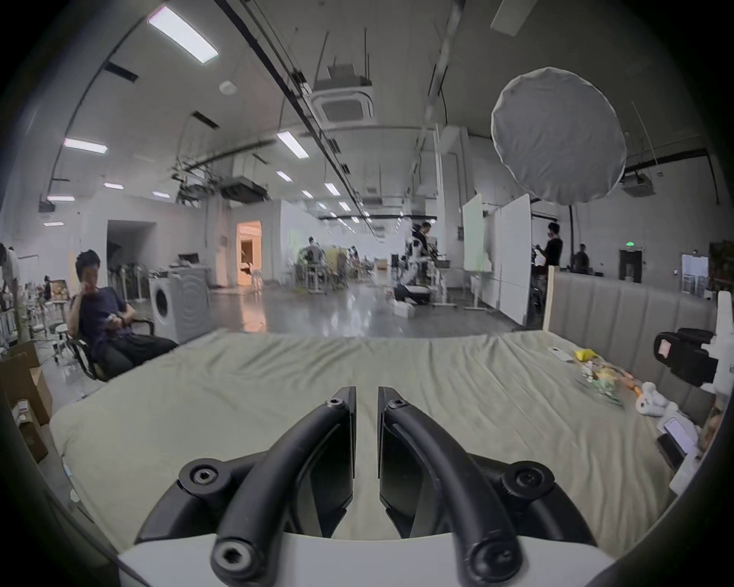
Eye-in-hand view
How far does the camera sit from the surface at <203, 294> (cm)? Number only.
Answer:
217.4
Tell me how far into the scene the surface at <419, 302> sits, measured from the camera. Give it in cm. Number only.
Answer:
407.1
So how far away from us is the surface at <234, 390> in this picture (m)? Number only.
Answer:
0.544
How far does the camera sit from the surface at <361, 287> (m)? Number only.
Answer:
6.201
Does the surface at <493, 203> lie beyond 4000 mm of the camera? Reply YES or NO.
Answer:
YES
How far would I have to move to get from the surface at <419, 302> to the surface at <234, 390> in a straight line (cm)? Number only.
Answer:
379.5
